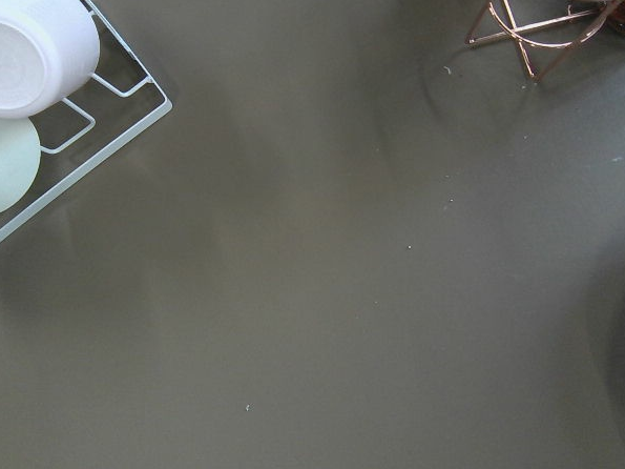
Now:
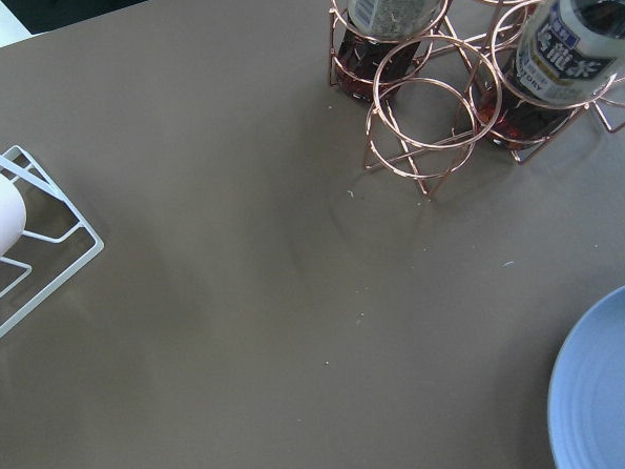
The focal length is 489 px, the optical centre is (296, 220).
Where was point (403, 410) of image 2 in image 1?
[486, 302]
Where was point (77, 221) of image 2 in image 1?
[144, 75]
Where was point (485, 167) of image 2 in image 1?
[601, 53]
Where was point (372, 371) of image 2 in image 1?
[456, 260]
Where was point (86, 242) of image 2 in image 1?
[153, 101]
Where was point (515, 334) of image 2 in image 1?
[614, 235]
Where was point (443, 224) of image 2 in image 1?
[548, 111]
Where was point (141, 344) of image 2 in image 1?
[210, 212]
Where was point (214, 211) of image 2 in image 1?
[295, 78]
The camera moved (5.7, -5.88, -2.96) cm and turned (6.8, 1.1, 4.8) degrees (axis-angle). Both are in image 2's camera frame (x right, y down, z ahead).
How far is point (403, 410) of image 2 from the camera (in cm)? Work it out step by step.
Same point in image 1: (486, 302)
Lens distortion: small
Without the rotation = (486, 302) rotated by (-6.8, -1.1, -4.8) degrees = (489, 346)
Parallax in x = 489 - 403 = 86 px
Pixels from centre = 489 - 296 = 193 px
Depth = (focal length × move right - pixels from centre × move ahead) / parallax = (489 × 5.7 - 193 × (-2.96)) / 86 = (2787.3 - (-571.28)) / 86 = 3358.58 / 86 = 39.1 cm
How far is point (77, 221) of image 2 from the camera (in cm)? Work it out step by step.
Same point in image 1: (144, 75)
Lens distortion: small
Without the rotation = (144, 75) rotated by (-6.8, -1.1, -4.8) degrees = (129, 149)
Parallax in y = 149 - 221 = -72 px
Pixels from centre = 149 - 220 = -71 px
Depth = (focal length × move down - pixels from centre × move ahead) / parallax = (489 × (-5.88) - (-71) × (-2.96)) / (-72) = (-2875.32 - 210.16) / (-72) = -3085.48 / (-72) = 42.9 cm
